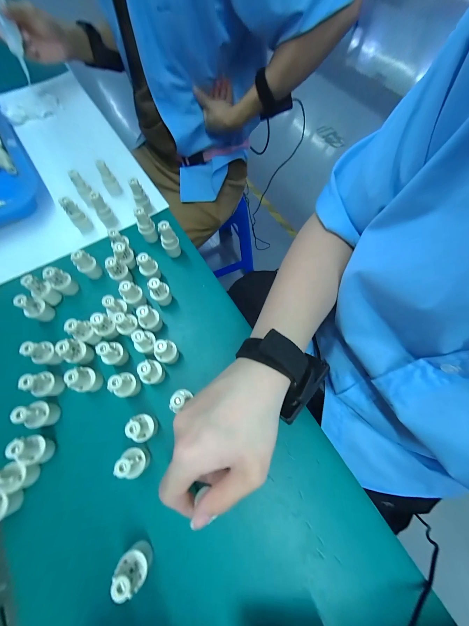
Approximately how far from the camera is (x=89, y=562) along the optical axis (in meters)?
0.207

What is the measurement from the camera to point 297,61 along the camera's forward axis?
37.1cm

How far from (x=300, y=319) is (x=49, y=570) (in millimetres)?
329

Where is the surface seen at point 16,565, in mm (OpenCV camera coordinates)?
(-194, 225, 204)

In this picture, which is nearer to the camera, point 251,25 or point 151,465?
point 151,465

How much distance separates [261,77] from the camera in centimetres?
40.6

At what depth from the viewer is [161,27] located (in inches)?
15.59

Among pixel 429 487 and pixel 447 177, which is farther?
pixel 429 487

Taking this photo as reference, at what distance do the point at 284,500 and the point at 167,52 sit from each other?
72.0 cm

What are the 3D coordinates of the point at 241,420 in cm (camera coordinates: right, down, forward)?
(0.5, 7.9, 17.0)

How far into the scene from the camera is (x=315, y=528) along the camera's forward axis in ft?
0.688

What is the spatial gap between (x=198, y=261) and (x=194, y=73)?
0.422 meters

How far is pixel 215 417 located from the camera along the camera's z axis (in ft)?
0.563

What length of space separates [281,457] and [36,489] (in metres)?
0.244

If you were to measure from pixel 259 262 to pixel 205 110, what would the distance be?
2.083 ft

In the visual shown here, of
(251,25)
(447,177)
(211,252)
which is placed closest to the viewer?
(447,177)

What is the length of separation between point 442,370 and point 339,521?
167mm

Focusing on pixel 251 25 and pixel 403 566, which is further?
pixel 251 25

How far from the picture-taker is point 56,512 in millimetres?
220

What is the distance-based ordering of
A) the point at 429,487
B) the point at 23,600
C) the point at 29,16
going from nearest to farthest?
the point at 23,600 → the point at 429,487 → the point at 29,16

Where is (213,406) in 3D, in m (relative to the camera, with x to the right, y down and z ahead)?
(-0.016, 0.073, 0.178)

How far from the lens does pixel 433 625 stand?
0.625 feet

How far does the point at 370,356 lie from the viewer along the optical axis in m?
0.243
